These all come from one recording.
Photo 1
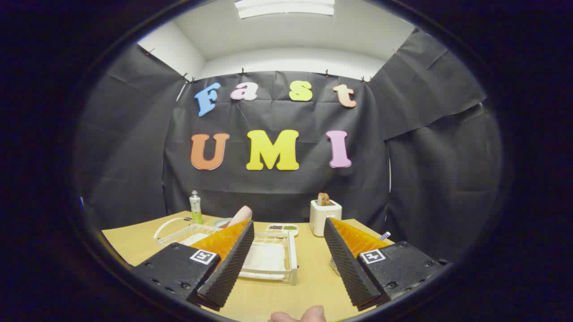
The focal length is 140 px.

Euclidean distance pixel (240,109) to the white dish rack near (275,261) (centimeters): 107.8
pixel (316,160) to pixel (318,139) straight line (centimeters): 17.9
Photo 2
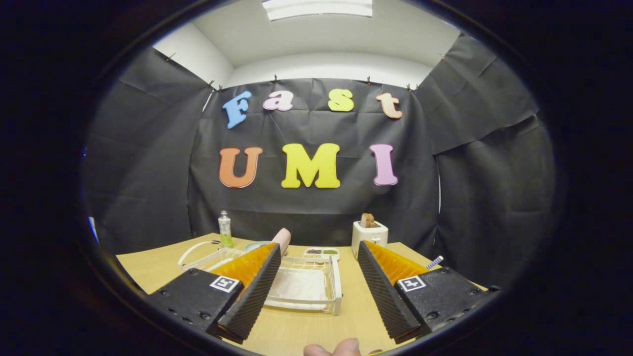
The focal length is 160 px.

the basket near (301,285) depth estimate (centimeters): 34.8
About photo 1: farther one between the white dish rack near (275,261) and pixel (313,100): pixel (313,100)
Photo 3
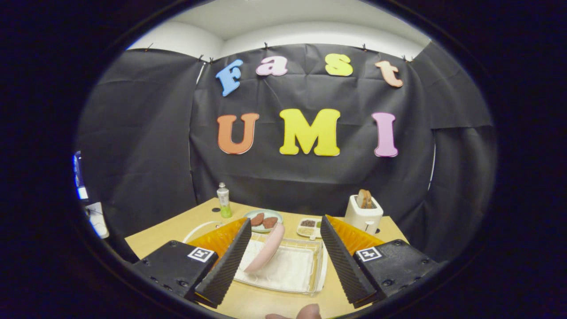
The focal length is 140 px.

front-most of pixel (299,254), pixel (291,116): pixel (299,254)
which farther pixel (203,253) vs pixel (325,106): pixel (325,106)
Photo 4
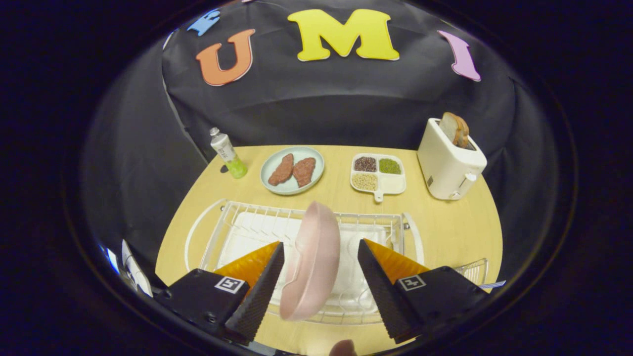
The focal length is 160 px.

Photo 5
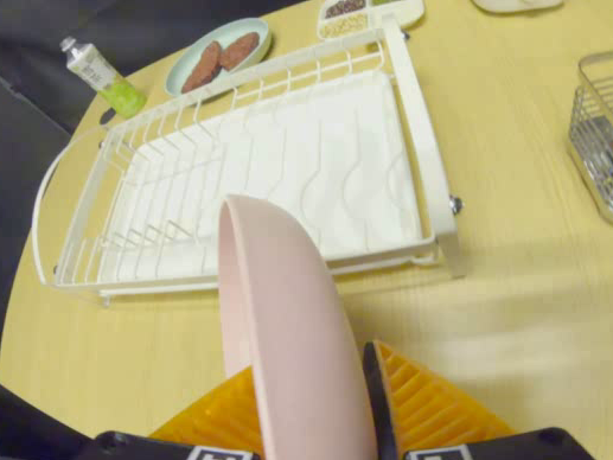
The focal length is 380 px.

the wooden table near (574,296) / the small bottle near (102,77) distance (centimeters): 69.8
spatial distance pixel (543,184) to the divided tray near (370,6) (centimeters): 40.6
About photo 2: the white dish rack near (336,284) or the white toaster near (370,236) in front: white dish rack
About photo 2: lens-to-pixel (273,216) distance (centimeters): 87.1
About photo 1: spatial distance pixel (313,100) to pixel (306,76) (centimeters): 33.6
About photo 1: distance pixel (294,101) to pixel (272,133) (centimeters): 35.9
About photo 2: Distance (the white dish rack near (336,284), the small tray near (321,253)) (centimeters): 41.6
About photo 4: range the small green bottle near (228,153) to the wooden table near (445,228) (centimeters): 64.3
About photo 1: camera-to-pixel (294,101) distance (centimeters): 102.3
